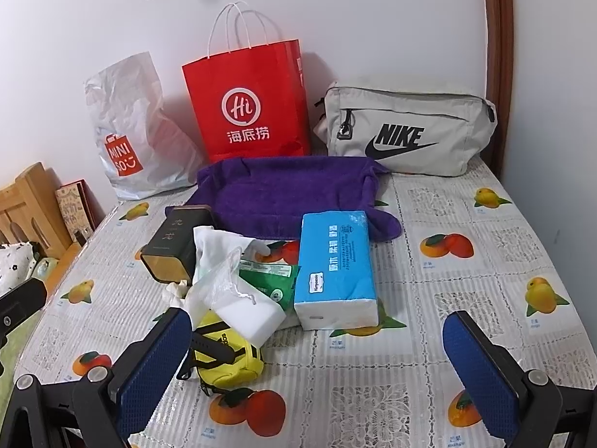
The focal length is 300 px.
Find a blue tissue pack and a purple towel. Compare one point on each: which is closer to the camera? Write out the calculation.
Blue tissue pack: at (335, 289), depth ≈ 30.9 cm
Purple towel: at (262, 198), depth ≈ 56.1 cm
Comparison: 30.9 < 56.1
Closer to the camera: blue tissue pack
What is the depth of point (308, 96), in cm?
67.1
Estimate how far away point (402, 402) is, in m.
0.25
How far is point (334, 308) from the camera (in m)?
0.31
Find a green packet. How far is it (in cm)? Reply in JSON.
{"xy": [276, 280], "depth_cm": 34.8}
